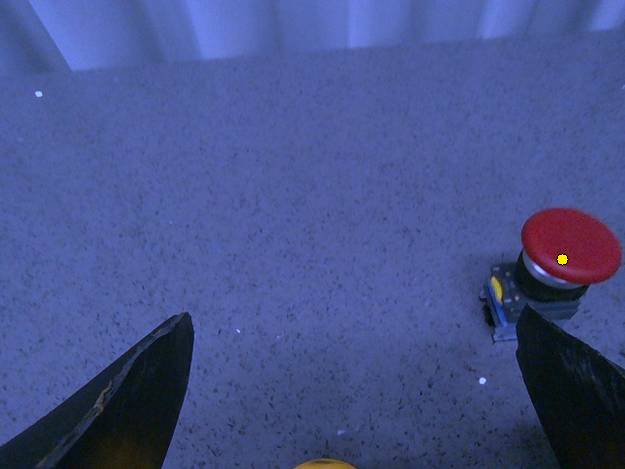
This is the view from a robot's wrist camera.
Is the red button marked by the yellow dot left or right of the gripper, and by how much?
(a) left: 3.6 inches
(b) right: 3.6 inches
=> (b)
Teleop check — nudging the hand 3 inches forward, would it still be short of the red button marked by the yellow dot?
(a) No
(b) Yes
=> (a)
